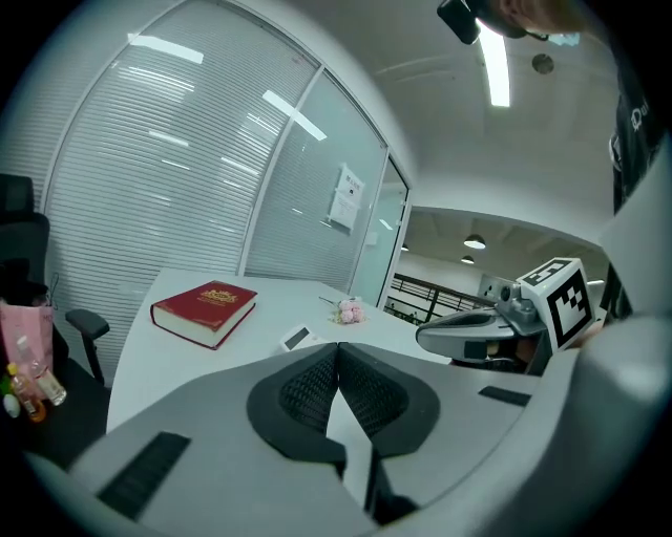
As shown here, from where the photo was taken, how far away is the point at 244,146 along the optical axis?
0.66m

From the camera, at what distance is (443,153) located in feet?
7.03

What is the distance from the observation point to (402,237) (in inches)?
95.98

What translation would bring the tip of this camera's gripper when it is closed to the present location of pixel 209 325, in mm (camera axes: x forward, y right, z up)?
(146, -258, -61)

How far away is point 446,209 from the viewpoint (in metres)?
2.10

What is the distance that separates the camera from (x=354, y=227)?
4.972ft

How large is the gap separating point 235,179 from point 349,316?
2.872 feet

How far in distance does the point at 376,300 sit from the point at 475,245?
2909 millimetres

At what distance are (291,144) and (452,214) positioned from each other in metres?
2.51

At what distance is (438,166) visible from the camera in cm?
219.6

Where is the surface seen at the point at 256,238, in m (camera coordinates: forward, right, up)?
(0.880, -0.471, 0.176)

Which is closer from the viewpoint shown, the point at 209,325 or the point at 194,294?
the point at 209,325

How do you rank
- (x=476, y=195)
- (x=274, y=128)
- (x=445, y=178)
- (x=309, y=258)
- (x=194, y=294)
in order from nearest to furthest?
(x=194, y=294)
(x=274, y=128)
(x=309, y=258)
(x=476, y=195)
(x=445, y=178)

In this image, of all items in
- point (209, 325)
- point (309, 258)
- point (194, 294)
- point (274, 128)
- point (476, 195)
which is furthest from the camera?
point (476, 195)

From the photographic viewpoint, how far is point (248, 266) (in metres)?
0.88

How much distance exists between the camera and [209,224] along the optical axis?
2.173ft

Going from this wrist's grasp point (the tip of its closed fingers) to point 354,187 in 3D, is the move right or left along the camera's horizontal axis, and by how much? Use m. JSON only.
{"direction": "right", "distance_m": 0.159}

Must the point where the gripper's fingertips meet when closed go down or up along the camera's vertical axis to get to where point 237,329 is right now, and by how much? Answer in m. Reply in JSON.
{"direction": "down", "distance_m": 0.108}

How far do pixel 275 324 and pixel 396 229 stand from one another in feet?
7.83

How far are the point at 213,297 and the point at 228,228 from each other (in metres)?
0.52

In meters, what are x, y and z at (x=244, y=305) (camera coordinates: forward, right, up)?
(0.409, -0.260, -0.107)

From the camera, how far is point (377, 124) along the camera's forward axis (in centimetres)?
131.2

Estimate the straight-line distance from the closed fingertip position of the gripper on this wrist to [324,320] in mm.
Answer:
500

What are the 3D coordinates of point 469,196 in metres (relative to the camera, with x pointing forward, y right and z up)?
(1.868, 2.034, 1.089)

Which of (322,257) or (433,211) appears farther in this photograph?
(433,211)

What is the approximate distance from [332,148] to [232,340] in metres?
1.37

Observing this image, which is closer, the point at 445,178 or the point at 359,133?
the point at 359,133
